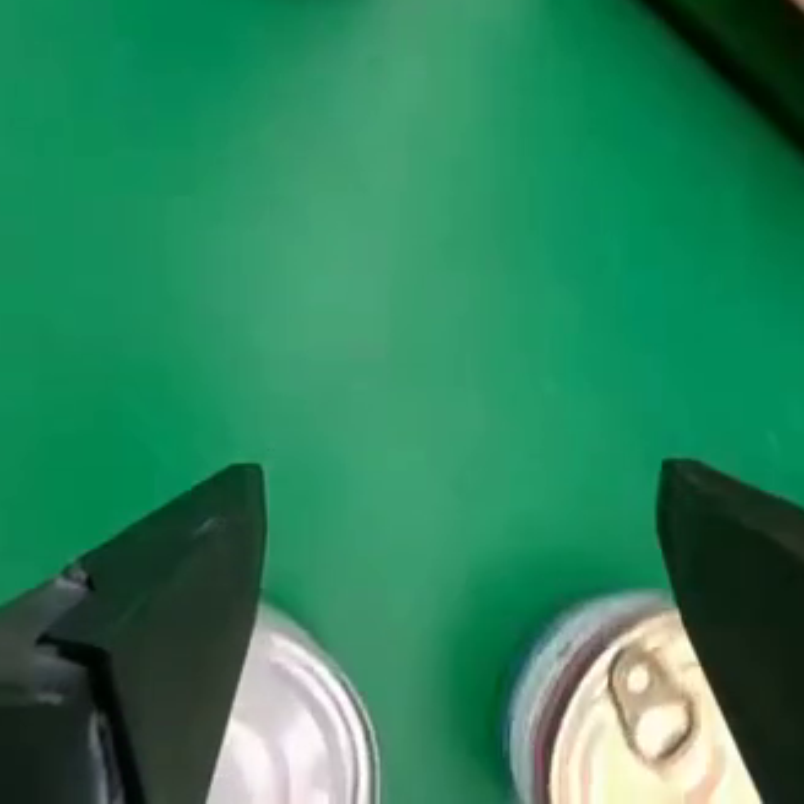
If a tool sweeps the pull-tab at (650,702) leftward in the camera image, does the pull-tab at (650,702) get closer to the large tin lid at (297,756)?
yes
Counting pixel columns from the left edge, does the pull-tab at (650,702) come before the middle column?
no
